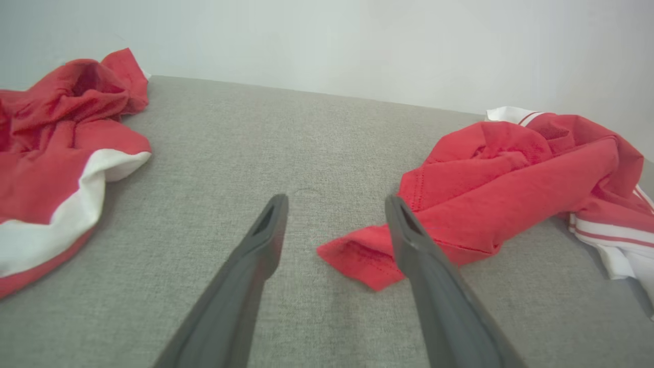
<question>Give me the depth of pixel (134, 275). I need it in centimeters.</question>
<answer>13.9 centimeters</answer>
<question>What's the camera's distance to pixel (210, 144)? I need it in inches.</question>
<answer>9.0 inches</answer>
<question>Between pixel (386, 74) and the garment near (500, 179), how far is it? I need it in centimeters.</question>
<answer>45.0 centimeters</answer>
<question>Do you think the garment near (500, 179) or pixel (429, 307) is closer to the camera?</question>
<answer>pixel (429, 307)</answer>
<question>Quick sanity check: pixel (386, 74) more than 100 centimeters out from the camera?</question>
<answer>no</answer>
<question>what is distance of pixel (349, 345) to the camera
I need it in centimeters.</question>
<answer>13.2 centimeters</answer>
